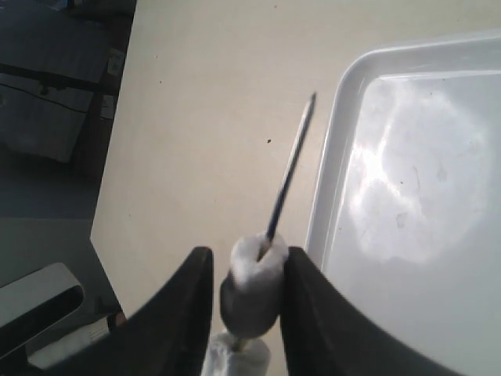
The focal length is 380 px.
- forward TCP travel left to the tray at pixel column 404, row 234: 0.090 m.
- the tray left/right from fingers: Right by 0.089 m.
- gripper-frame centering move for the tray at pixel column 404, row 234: Right by 0.089 m and down by 0.038 m.
